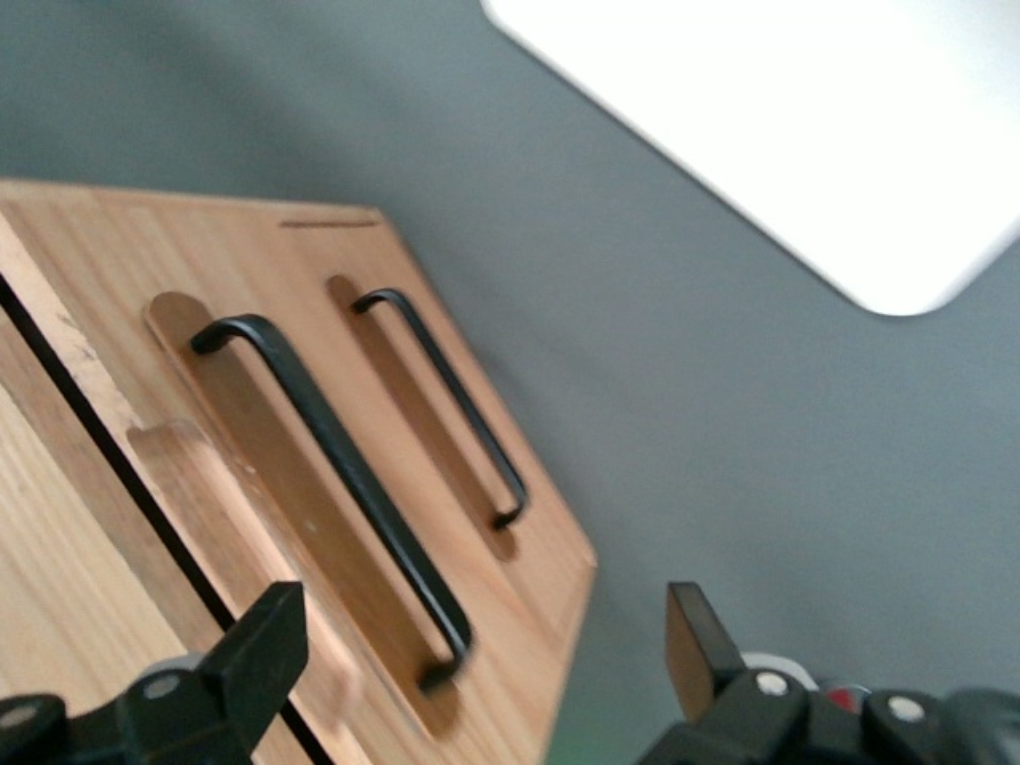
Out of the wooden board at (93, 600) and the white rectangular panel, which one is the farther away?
The white rectangular panel.

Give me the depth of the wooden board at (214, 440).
Approximately 21.8cm.

